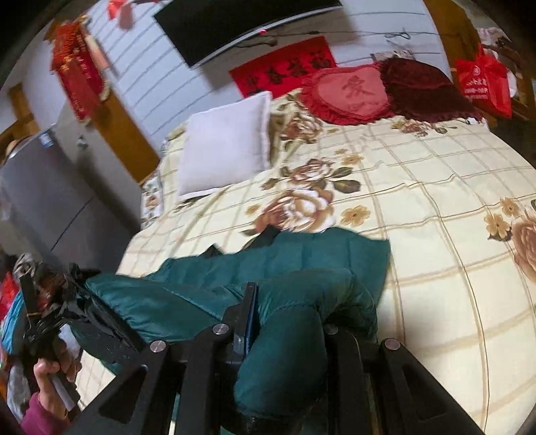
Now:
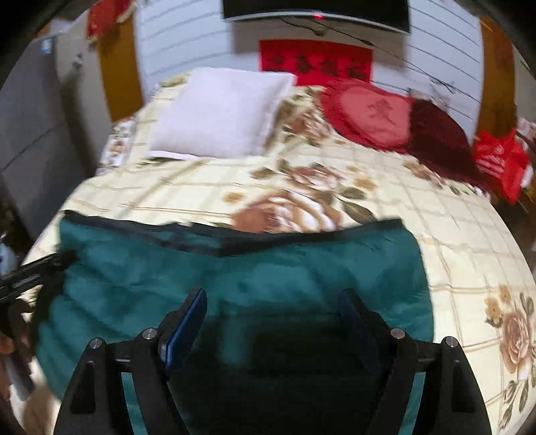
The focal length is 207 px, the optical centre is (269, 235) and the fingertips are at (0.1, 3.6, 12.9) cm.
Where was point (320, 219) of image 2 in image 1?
[316, 202]
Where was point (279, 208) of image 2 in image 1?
[286, 205]
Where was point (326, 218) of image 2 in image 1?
[321, 200]
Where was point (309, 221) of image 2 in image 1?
[308, 206]
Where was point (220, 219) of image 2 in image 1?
[246, 227]
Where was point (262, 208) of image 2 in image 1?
[273, 209]
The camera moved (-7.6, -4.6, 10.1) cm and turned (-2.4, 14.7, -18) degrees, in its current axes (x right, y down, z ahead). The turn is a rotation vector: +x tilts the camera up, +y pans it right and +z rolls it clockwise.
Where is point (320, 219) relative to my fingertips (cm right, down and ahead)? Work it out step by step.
Same point in image 1: (316, 202)
Lens distortion: small
Corrected for the turn = (316, 202) rotated by (2.4, -14.7, 18) degrees = (272, 202)
Disparity in x = 272 - 320 = -48 px
Pixels from centre = 272 - 269 = 3 px
Depth = (focal length * move right - pixels from centre * move ahead) / disparity = (207 * (-7.6) - 3 * 10.1) / (-48) = (-1573.2 - 30.3) / (-48) = -1603.5 / (-48) = 33.4 cm
Right of the camera ~ 8.4 cm
Down from the camera ~ -2.6 cm
Offset = (right, down, depth) - fingertips = (8.4, -2.6, 33.4) - (0.1, 3.6, 12.9) = (8.3, -6.2, 20.5) cm
Is that point where the fingertips would close? no
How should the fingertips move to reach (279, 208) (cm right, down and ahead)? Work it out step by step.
Same point in image 1: (286, 205)
Lens distortion: small
Corrected for the turn = (286, 205) rotated by (2.4, -14.7, 18) degrees = (243, 194)
Disparity in x = 243 - 279 = -36 px
Pixels from centre = 243 - 269 = -26 px
Depth = (focal length * move right - pixels from centre * move ahead) / disparity = (207 * (-7.6) - (-26) * 10.1) / (-36) = (-1573.2 - (-262.6)) / (-36) = -1310.6 / (-36) = 36.4 cm
Right of the camera = (x - centre x) * depth / focal length = (279 - 269) * 36.4 / 207 = 1.8 cm
Down from the camera = (y - centre y) * depth / focal length = (208 - 235) * 36.4 / 207 = -4.7 cm
Offset = (right, down, depth) - fingertips = (1.8, -4.7, 36.4) - (0.1, 3.6, 12.9) = (1.7, -8.3, 23.5) cm
Is that point where the fingertips would close? no
